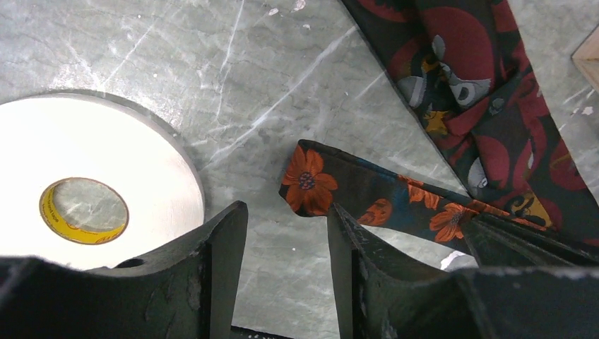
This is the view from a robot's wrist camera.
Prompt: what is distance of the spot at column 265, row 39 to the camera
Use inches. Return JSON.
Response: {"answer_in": 5.8}

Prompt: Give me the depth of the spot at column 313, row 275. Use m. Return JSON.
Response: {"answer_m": 0.221}

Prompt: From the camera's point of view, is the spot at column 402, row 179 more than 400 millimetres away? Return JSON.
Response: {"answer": false}

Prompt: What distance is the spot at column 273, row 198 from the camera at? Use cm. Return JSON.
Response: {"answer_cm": 18.7}

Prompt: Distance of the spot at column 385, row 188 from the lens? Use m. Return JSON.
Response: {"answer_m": 0.174}

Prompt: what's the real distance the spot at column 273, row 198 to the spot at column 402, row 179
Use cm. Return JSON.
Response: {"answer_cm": 7.9}

